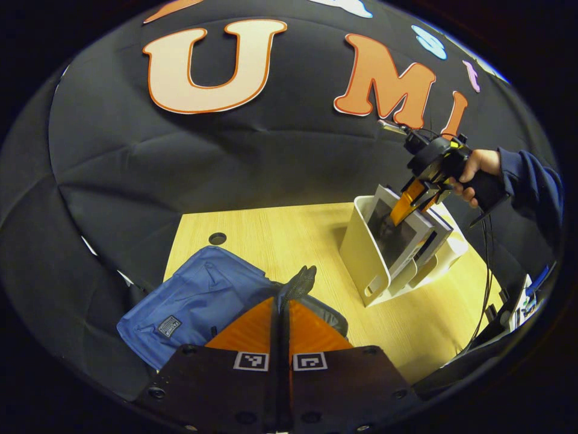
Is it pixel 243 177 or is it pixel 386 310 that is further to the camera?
pixel 243 177

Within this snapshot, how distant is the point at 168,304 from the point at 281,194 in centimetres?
50.4

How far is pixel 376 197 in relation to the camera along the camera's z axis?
17.53 inches

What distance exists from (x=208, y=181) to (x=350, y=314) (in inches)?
22.66

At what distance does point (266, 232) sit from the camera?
60.7cm

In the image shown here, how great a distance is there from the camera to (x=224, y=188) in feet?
1.92

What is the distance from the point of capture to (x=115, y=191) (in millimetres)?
412

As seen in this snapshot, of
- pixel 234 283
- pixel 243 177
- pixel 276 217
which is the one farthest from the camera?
pixel 276 217

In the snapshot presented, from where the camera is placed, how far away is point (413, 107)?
1.374 feet

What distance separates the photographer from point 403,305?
39.5 cm

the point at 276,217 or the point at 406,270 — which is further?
the point at 276,217

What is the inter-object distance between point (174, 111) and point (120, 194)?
0.34 m

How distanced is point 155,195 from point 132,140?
233 mm

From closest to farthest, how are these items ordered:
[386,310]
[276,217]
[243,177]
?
[386,310] < [243,177] < [276,217]

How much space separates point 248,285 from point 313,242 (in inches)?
11.92

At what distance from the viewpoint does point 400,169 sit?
63.4 cm

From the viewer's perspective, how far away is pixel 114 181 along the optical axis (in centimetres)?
38.7

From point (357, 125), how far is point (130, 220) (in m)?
0.81

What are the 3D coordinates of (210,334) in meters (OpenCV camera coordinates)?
(-0.120, 0.213, 0.233)

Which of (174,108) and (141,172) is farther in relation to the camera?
(141,172)

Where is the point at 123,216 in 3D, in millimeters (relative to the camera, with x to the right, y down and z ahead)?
(-556, -9, 472)

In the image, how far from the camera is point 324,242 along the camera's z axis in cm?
58.5

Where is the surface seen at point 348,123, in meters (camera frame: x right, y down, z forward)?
(0.170, -0.295, 0.461)
